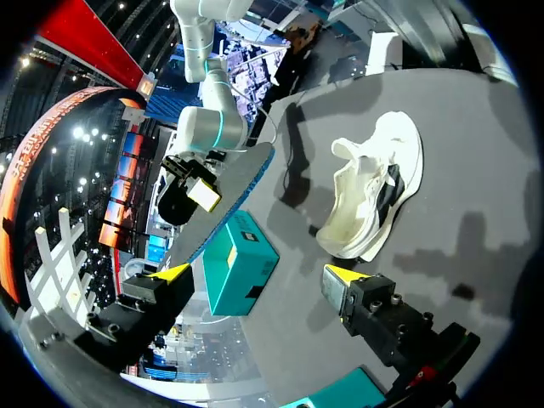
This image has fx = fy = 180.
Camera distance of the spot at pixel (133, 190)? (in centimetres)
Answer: 573.2cm
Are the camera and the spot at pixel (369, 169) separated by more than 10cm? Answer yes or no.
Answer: yes
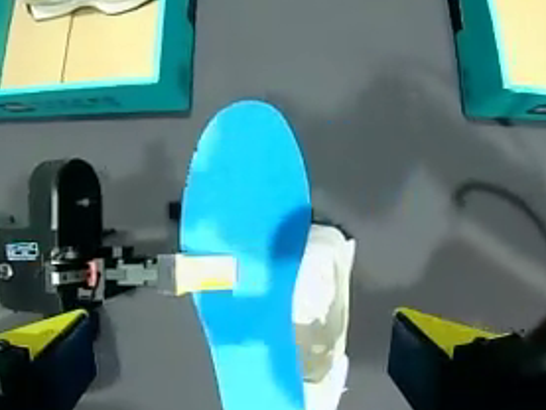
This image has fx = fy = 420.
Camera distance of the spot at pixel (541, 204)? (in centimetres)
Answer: 53.9cm
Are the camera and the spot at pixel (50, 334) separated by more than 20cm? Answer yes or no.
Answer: no
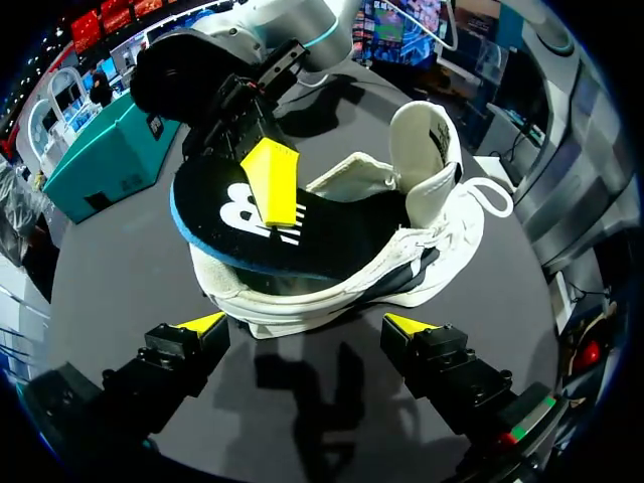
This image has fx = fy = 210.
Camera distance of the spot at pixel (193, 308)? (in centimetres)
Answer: 19.3cm
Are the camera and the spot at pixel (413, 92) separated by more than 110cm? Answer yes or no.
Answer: yes
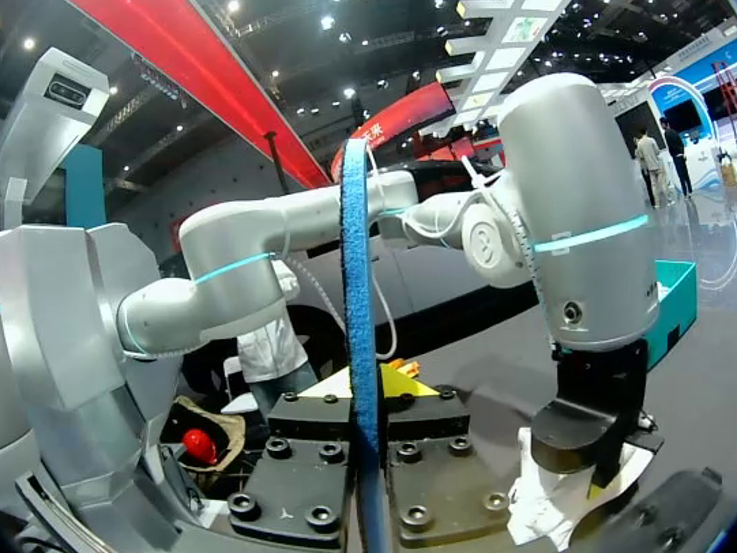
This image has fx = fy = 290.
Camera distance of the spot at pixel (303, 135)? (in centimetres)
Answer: 680.8cm
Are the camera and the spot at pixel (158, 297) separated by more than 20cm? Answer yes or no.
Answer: yes
